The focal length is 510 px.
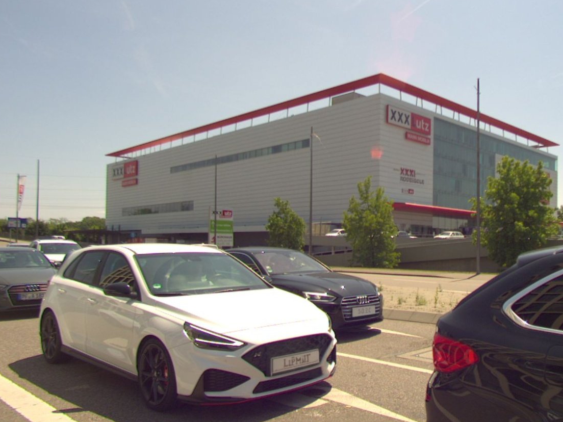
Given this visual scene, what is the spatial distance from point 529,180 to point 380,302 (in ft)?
94.7

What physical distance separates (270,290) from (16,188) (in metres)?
84.2

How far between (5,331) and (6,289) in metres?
1.57

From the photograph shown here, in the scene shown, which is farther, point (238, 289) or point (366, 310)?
point (366, 310)

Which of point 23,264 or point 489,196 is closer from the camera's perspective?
point 23,264

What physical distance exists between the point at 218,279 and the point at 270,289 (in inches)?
56.4

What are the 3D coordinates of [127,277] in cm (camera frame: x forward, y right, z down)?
(523, -149, 64)

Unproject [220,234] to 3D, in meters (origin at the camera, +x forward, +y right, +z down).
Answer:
(57.60, -6.53, 2.51)

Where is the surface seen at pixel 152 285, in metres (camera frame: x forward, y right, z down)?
(5.12, -1.23, 0.71)

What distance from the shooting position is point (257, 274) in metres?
6.01

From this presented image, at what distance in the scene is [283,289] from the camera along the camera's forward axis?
223 inches

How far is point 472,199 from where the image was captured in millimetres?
34557

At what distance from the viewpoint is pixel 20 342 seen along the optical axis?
8.17m

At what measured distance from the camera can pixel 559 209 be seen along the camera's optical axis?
105 feet

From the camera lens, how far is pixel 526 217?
3091 centimetres

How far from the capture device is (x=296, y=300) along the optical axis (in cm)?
520

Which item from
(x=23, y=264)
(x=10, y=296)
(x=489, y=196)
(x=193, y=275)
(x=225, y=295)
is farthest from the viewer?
(x=489, y=196)

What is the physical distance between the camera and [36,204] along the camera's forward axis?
65.8m

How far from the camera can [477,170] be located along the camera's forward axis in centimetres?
2937

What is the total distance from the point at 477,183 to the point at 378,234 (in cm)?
1324

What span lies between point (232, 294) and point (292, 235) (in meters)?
46.4

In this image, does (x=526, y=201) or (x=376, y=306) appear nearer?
(x=376, y=306)

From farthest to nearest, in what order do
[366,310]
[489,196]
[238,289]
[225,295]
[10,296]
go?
[489,196] > [10,296] > [366,310] > [238,289] > [225,295]
